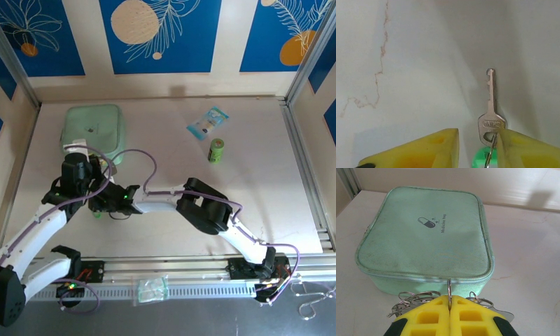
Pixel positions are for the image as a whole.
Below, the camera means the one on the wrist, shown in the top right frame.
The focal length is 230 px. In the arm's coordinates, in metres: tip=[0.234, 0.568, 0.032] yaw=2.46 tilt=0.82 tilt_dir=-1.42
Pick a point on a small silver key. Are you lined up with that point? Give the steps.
Small silver key: pixel (491, 101)
Where the gripper would land if lowered straight down: (497, 132)
Error right in the image: about -0.004 m
Error up in the image: about 0.014 m
Image right, in the arm's axes = (cos(yaw), sin(yaw)) = (cos(2.46), sin(2.46)) = (-0.777, 0.630)
Image up, in the arm's axes = (-sin(yaw), cos(yaw)) = (-0.630, -0.777)
Move = error right * image right + error up * image up = -0.004 * (-0.777, 0.630) + 0.014 * (-0.630, -0.777) = (-0.006, -0.013) m
Goal = tip + move = (0.234, 0.568) + (-0.006, -0.013) = (0.228, 0.555) m
Length of the move = sqrt((-0.006)^2 + (-0.013)^2) = 0.014 m
Lined up (within 0.02 m)? 0.014 < 0.02, so yes
